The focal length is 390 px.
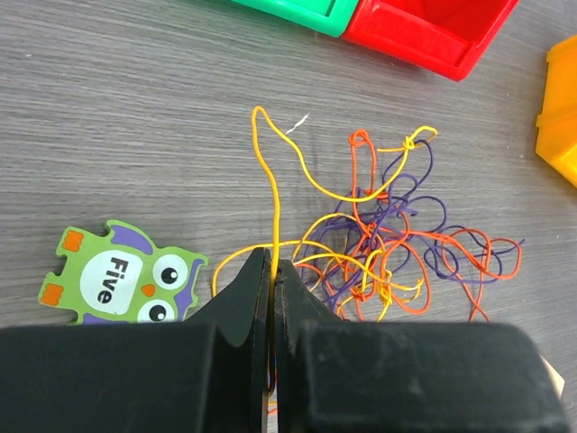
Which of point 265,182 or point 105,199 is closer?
point 105,199

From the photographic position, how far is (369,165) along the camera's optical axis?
291mm

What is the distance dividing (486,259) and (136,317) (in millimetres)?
284

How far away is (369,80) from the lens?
30.4 centimetres

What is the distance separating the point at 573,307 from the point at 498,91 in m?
0.229

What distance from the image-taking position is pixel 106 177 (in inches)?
7.99

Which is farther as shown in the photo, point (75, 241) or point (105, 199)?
point (105, 199)

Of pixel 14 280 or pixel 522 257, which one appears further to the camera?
pixel 522 257

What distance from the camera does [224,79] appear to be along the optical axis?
24.4 centimetres

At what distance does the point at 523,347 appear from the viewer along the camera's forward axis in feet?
0.112

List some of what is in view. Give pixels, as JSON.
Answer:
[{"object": "yellow cable", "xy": [276, 205]}]

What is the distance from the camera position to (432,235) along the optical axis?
303 millimetres

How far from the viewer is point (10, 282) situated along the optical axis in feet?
0.578

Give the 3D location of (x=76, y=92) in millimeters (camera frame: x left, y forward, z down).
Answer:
(112, 202, -65)

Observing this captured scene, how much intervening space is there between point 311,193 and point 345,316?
0.280ft

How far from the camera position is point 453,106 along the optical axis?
1.146 feet

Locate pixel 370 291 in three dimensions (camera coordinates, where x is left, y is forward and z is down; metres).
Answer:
(-0.056, 0.270, 0.052)

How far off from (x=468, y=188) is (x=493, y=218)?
0.130ft
